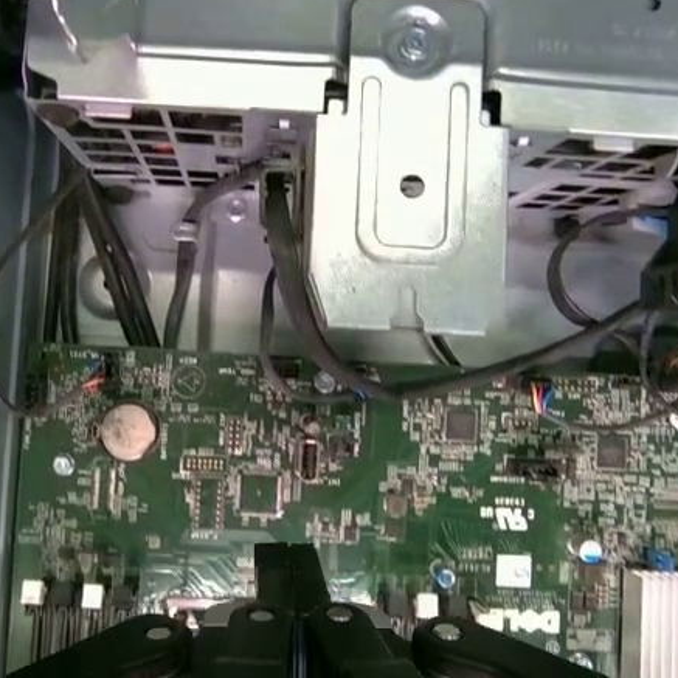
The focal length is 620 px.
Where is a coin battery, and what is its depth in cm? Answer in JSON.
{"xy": [127, 430], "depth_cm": 22.1}
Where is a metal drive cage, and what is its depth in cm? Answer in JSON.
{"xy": [408, 168], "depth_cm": 15.0}
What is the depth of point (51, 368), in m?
0.227
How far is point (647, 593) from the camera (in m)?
0.219
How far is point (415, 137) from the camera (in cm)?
15.0
